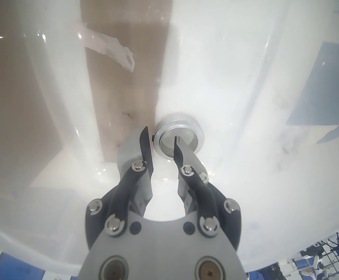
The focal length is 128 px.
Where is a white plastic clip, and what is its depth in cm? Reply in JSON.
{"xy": [111, 51], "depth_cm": 9.5}
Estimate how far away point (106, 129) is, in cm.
13.6
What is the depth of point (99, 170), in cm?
17.3
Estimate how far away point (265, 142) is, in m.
0.145
